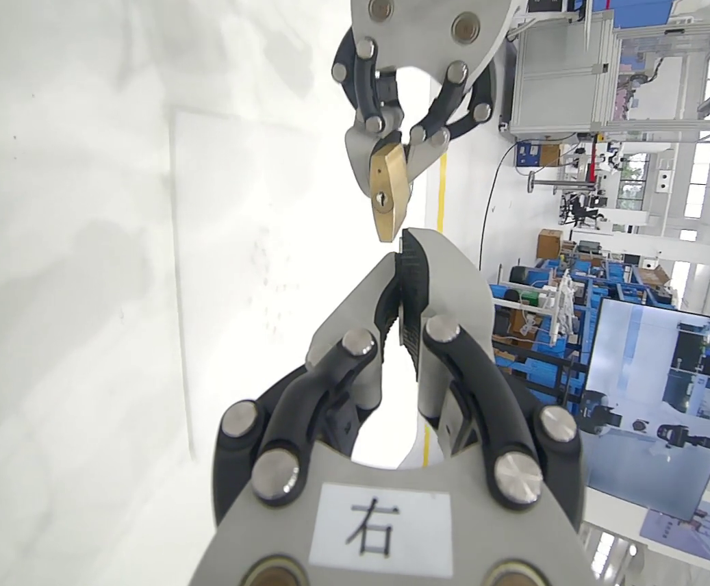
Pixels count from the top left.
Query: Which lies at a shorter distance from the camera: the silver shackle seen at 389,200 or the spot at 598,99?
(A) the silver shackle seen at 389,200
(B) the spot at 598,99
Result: (A) the silver shackle seen at 389,200
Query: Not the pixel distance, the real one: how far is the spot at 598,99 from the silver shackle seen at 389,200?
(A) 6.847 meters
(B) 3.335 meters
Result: (B) 3.335 meters
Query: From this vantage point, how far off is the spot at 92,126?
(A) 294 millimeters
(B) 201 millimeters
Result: (B) 201 millimeters
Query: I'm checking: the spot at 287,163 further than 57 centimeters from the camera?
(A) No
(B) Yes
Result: (A) No
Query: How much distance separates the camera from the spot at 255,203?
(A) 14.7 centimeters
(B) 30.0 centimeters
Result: (B) 30.0 centimeters
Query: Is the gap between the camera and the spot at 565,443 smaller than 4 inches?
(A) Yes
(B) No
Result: (A) Yes
